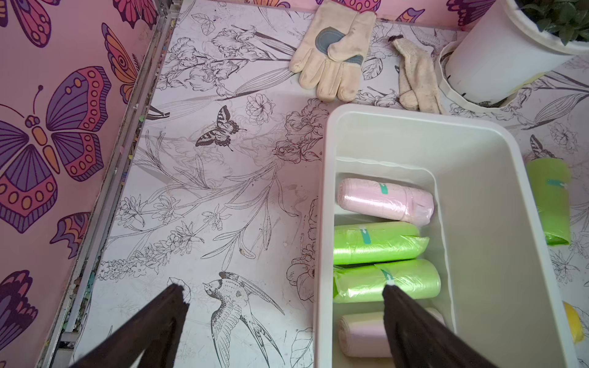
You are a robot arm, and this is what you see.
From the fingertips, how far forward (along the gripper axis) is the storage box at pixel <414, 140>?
0.191 m
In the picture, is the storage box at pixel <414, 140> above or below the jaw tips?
above
